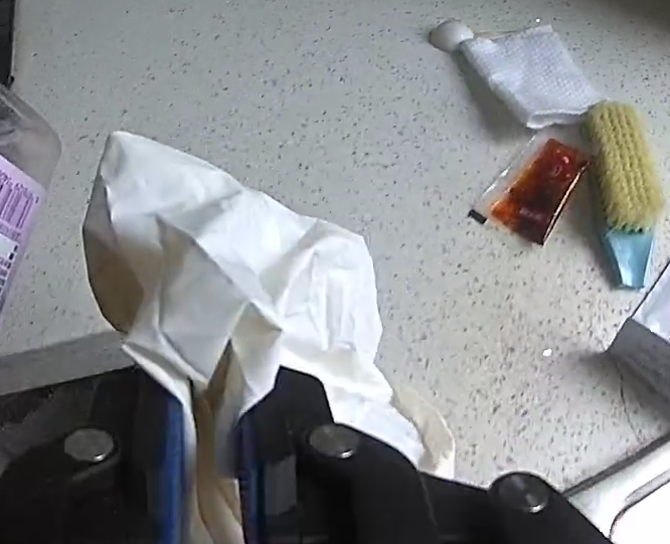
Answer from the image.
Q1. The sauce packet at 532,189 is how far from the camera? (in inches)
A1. 12.8 in

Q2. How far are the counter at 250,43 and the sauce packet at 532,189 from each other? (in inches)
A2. 8.5 in

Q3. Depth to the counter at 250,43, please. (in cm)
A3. 40.2 cm

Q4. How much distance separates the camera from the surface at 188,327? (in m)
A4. 0.097 m

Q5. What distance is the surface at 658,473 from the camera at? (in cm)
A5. 24.5 cm

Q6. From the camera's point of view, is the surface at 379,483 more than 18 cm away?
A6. no

